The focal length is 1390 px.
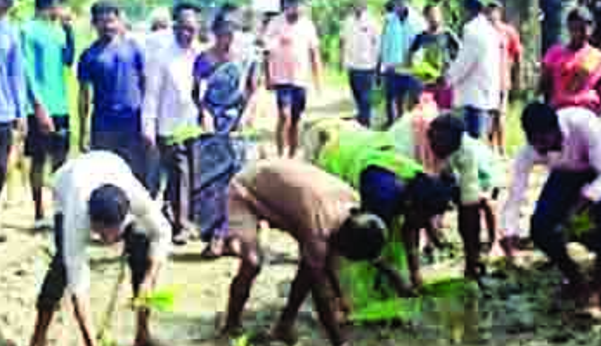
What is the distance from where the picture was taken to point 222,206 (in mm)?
10240

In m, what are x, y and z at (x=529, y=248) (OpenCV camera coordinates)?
(1.70, 0.56, 10.28)

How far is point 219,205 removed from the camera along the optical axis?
33.5 feet

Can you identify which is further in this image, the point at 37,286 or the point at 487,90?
the point at 487,90

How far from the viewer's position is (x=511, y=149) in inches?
606

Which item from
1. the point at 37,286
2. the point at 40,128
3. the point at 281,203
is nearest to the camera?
the point at 281,203

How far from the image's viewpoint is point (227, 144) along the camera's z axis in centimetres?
1030

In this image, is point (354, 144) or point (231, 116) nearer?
point (354, 144)

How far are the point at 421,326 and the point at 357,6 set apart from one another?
885cm

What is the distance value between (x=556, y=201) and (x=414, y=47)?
643 centimetres

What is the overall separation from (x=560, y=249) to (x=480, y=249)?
1345mm

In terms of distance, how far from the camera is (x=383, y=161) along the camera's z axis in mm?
7864

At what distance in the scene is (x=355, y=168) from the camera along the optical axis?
7.99m

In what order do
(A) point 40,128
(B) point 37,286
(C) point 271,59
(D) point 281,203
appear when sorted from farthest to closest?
(C) point 271,59 > (A) point 40,128 > (B) point 37,286 > (D) point 281,203

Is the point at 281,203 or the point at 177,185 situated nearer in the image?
the point at 281,203

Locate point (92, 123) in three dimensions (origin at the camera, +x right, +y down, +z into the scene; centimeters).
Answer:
(-156, -37, 1048)

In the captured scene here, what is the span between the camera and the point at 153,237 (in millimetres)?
7191

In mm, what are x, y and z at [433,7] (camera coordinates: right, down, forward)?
(1409, -1747, 14641)

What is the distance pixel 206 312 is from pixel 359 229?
2210mm

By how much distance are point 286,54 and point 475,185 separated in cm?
609

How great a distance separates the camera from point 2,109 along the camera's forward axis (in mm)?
10485

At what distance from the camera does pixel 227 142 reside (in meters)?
10.3

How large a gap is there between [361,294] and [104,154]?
1.85 meters
